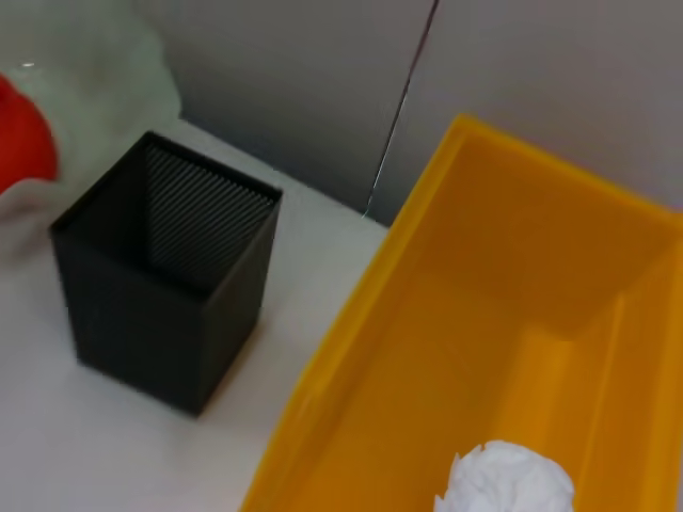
Out of the point at (x=447, y=388) and the point at (x=233, y=187), closest to the camera is the point at (x=233, y=187).
The camera sees the point at (x=443, y=403) at a depth of 37.0 centimetres.
From where the picture was taken, the point at (x=263, y=384) is about 35.8 centimetres away.
Relative to the camera, the point at (x=94, y=318) sits at a depth of 30.1 centimetres.
From the camera's viewpoint, the farther of the point at (x=77, y=456) and the point at (x=416, y=355) is the point at (x=416, y=355).
Measured in 3D, the distance from the point at (x=94, y=318) to the point at (x=263, y=384) is 10.0 centimetres.
